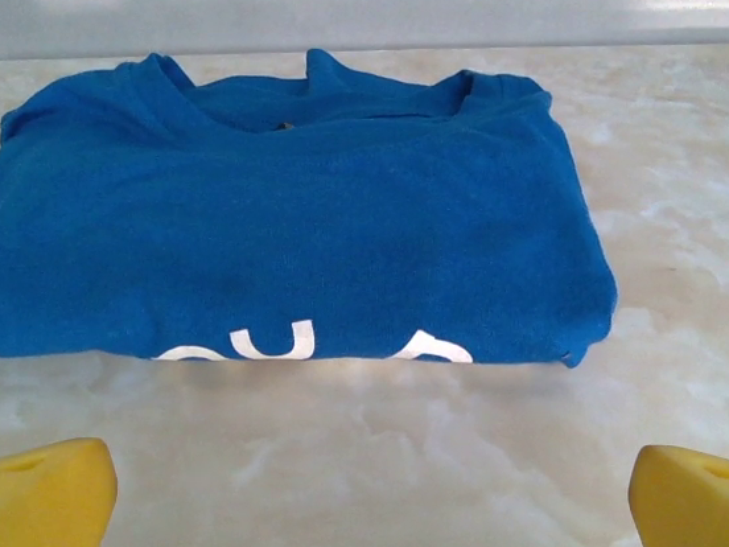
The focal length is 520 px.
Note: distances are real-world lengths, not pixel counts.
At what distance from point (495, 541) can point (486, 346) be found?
59 millimetres

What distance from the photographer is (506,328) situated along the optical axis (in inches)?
6.81

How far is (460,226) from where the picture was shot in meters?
0.18

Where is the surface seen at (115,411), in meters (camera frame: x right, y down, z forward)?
(-0.088, 0.049, 0.182)

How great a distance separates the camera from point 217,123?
0.23m

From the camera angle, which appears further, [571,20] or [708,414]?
[571,20]

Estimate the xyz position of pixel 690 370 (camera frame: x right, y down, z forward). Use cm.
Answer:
(12.1, 3.6, 19.0)

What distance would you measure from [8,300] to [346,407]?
0.12m

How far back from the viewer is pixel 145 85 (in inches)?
9.32

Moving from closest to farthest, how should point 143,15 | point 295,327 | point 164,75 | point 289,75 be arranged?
point 295,327, point 164,75, point 289,75, point 143,15

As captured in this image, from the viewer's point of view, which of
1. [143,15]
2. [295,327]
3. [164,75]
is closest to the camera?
[295,327]

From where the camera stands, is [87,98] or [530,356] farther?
[87,98]

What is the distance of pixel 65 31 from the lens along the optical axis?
39.9 cm

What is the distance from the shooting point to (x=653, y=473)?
87 millimetres

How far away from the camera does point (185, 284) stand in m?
0.17

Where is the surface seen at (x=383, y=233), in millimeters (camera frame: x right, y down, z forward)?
(7, -14, 182)

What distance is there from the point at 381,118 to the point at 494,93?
56 millimetres

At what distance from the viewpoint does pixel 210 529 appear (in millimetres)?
155

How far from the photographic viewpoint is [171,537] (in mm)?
153

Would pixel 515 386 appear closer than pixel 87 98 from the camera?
Yes

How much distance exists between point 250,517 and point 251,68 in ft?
0.99

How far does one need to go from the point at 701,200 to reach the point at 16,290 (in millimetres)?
303

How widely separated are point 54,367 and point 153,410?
0.152 feet
